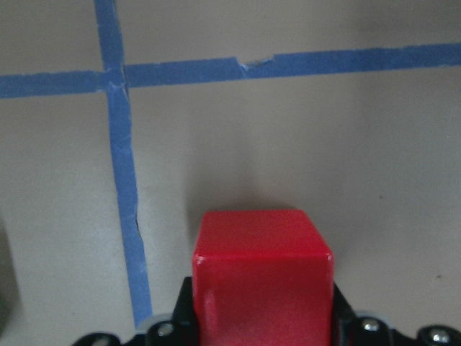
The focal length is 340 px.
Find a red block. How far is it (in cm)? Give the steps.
Pixel: (263, 263)
Endpoints: (192, 277), (332, 277)
Size in the image = 332 - 192 = 140 px
True size ≈ 4.9 cm
Depth = focal length · true size / size in the image = 340 · 4.9 / 140 = 11.9 cm
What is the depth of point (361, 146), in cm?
15.7
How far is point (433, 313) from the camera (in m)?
0.17
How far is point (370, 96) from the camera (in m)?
0.15
